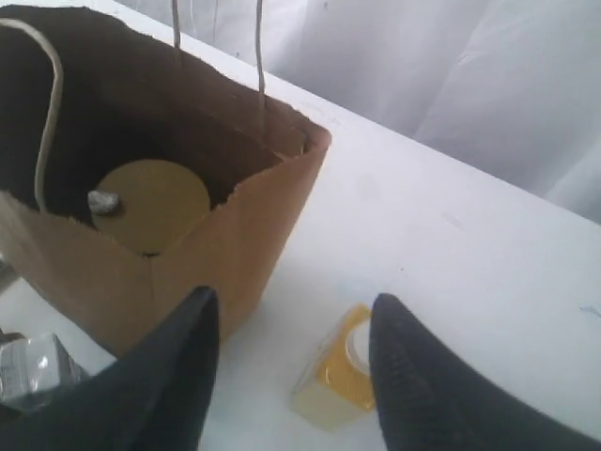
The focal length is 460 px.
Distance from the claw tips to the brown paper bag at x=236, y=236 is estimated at 7 in.
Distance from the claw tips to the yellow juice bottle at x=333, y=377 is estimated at 11 in.
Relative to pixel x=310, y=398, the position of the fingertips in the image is higher.
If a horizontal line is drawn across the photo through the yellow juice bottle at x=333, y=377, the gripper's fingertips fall above it.
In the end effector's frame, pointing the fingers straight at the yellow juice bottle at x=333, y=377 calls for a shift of 1 in to the right and 7 in down.
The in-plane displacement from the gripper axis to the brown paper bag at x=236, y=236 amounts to 1 in to the left and 2 in down.
